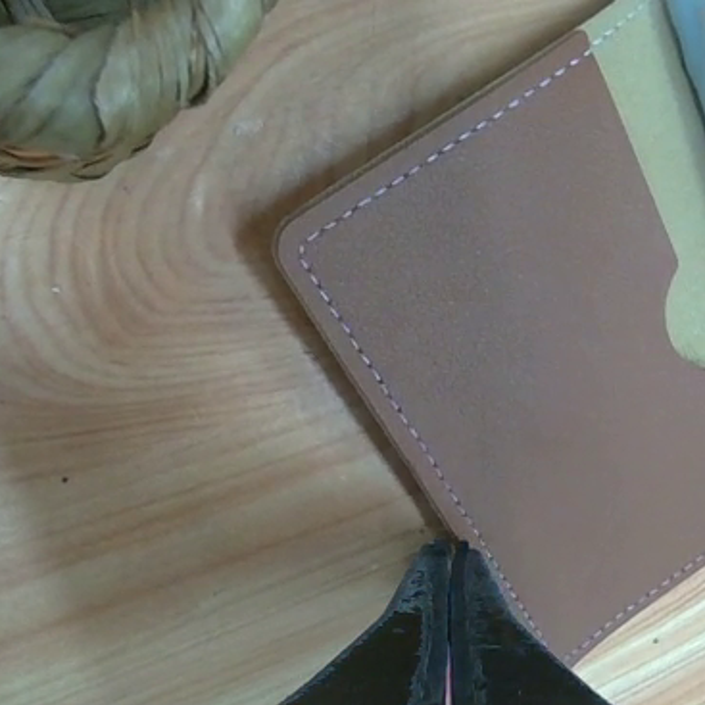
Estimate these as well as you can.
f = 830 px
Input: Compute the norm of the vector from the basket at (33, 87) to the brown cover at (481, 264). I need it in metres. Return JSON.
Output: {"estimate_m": 0.088}
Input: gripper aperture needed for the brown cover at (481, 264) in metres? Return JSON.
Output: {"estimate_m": 0.058}
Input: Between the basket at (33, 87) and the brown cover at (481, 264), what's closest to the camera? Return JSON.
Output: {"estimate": "basket"}
